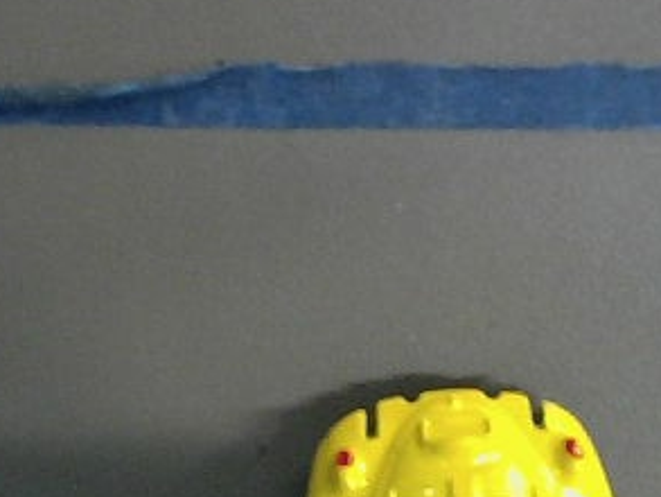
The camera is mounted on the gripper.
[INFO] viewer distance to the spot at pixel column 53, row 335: 17 centimetres
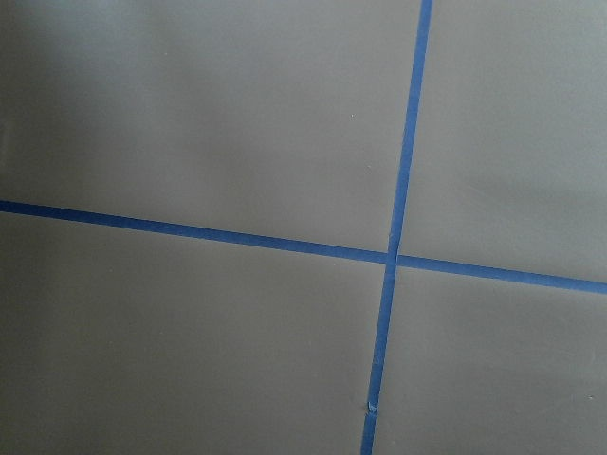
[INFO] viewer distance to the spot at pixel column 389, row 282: 39 centimetres
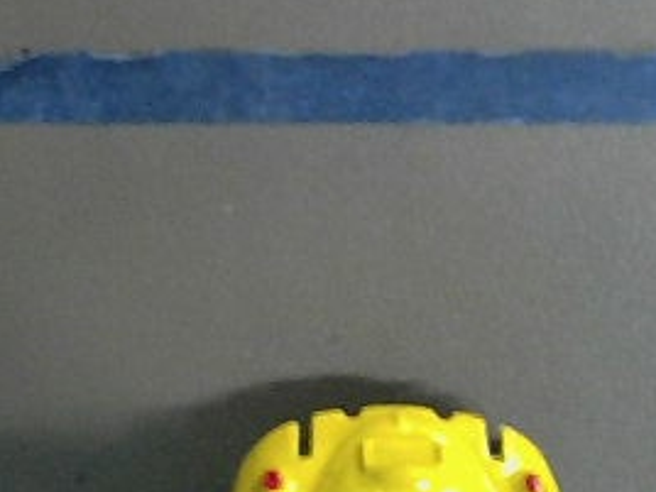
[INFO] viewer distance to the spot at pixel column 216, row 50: 15 centimetres
